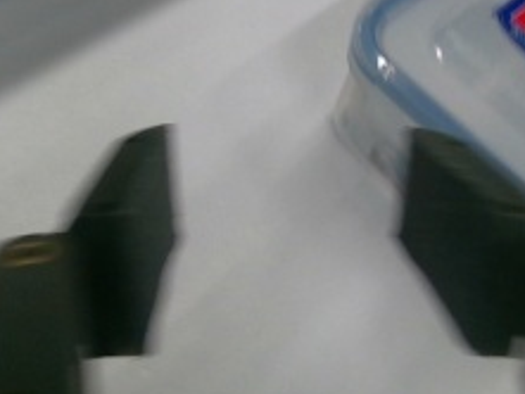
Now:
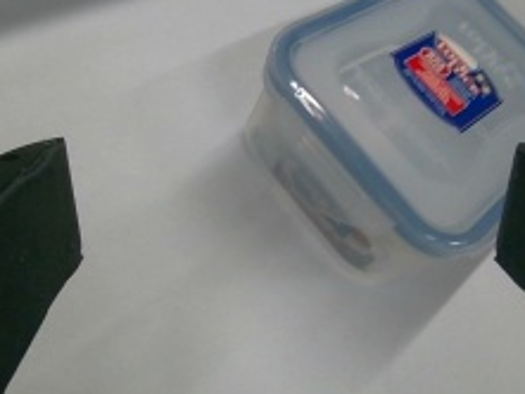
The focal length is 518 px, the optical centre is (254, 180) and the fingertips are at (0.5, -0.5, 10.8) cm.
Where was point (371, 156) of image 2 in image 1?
[481, 137]
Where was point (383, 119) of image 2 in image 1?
[493, 94]
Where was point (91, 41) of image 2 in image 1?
[163, 42]
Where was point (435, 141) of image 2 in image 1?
out of view
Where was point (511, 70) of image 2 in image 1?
out of view
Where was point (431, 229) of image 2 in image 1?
out of view
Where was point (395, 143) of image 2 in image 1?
[510, 120]
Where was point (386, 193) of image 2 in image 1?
[503, 178]
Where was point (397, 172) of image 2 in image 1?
[515, 152]
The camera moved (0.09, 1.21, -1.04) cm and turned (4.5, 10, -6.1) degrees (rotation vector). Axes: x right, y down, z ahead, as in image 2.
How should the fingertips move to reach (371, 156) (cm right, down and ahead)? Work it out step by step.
Same point in image 1: (481, 137)
Lens distortion: small
Corrected for the turn = (481, 137) rotated by (-4.5, -10, 6.1) degrees = (381, 197)
Parallax in y = 197 − 156 = 41 px
Pixels from centre = 197 − 180 = 17 px
Depth = (focal length × move down − pixels from centre × move ahead) ÷ parallax = (518 × 1.21 − 17 × (-1.04)) ÷ 41 = (626.78 − (-17.68)) ÷ 41 = 644.46 ÷ 41 = 15.7 cm
Right of the camera = (x − centre x) × depth ÷ focal length = (371 − 254) × 15.7 ÷ 518 = 3.5 cm
Down from the camera = (y − centre y) × depth ÷ focal length = (156 − 180) × 15.7 ÷ 518 = -0.7 cm
Offset = (right, down, depth) − fingertips = (3.5, -0.7, 15.7) − (0.5, -0.5, 10.8) = (3.0, -0.2, 4.9) cm
Would the fingertips close on that exact spot? no
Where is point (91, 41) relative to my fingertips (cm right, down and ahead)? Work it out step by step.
Same point in image 1: (163, 42)
Lens distortion: small
Corrected for the turn = (163, 42) rotated by (-4.5, -10, 6.1) degrees = (82, 66)
Parallax in y = 66 − 41 = 25 px
Pixels from centre = 66 − 180 = -114 px
Depth = (focal length × move down − pixels from centre × move ahead) ÷ parallax = (518 × 1.21 − (-114) × (-1.04)) ÷ 25 = (626.78 − 118.56) ÷ 25 = 508.22 ÷ 25 = 20.3 cm
Right of the camera = (x − centre x) × depth ÷ focal length = (91 − 254) × 20.3 ÷ 518 = -6.4 cm
Down from the camera = (y − centre y) × depth ÷ focal length = (41 − 180) × 20.3 ÷ 518 = -5.4 cm
Offset = (right, down, depth) − fingertips = (-6.4, -5.4, 20.3) − (0.5, -0.5, 10.8) = (-6.9, -4.9, 9.5) cm
Would the fingertips close on that exact spot? no
